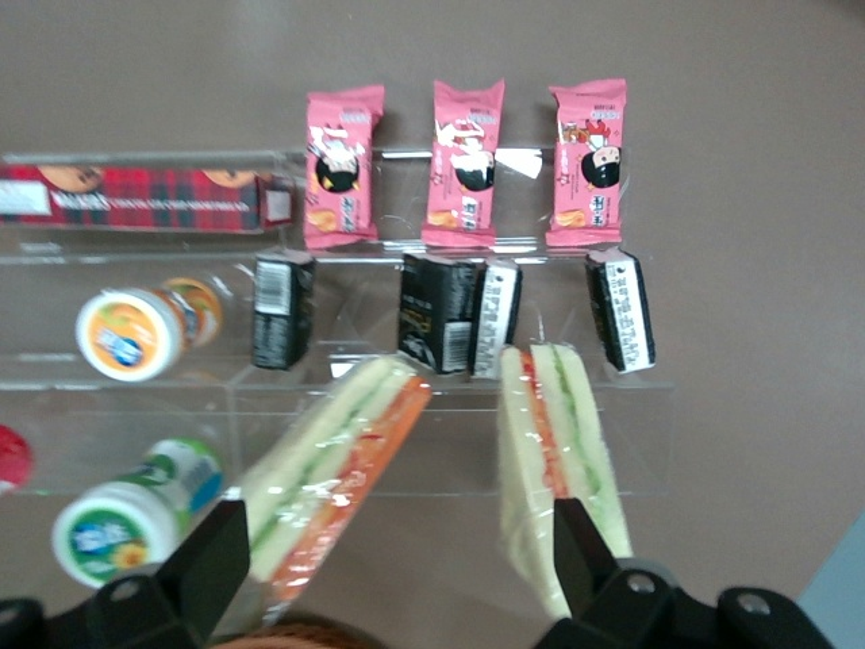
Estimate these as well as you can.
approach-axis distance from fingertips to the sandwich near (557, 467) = 0.121 metres.
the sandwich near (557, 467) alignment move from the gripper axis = Right by 0.073 metres, down by 0.039 metres.
